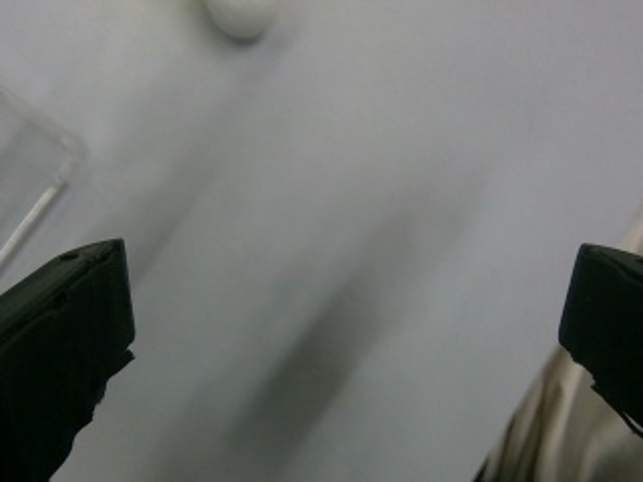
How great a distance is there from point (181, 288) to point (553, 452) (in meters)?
0.154

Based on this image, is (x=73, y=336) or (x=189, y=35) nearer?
(x=73, y=336)

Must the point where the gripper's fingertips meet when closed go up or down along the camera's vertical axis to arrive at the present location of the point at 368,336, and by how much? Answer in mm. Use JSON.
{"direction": "down", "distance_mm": 27}

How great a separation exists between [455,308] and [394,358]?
30 millimetres

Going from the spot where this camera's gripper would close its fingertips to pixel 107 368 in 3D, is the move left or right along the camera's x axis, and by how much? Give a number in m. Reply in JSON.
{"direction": "left", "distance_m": 0.045}

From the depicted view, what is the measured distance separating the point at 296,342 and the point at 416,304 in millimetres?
47

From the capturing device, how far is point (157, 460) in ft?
0.491

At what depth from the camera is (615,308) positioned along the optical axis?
3.08 inches

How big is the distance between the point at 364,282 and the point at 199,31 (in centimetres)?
11.2

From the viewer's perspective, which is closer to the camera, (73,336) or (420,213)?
(73,336)

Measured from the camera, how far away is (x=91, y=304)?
7.4 cm

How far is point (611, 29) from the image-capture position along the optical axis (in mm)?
181

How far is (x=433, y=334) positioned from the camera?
16.4 centimetres

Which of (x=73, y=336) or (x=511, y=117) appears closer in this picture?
(x=73, y=336)

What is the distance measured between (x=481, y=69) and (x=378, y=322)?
0.107 m

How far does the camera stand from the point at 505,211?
17.0cm

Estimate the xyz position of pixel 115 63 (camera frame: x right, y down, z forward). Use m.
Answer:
(-0.076, -0.065, 0.157)

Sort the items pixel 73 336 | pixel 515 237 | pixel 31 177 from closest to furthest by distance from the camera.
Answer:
pixel 73 336 < pixel 31 177 < pixel 515 237

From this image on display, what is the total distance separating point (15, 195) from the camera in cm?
14.9

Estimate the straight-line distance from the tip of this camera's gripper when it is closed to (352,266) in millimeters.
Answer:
49

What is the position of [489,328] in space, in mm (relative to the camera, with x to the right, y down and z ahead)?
(63, 33, 166)

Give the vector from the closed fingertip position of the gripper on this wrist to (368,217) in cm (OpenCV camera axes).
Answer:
(1.2, -1.6, 5.1)

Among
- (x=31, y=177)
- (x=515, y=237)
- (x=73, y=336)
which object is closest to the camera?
(x=73, y=336)

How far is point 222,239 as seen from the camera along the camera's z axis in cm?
15.7

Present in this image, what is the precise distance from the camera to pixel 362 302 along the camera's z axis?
0.530ft

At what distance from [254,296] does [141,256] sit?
0.043 m

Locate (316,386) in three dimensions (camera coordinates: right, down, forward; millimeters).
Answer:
(-2, 53, 158)
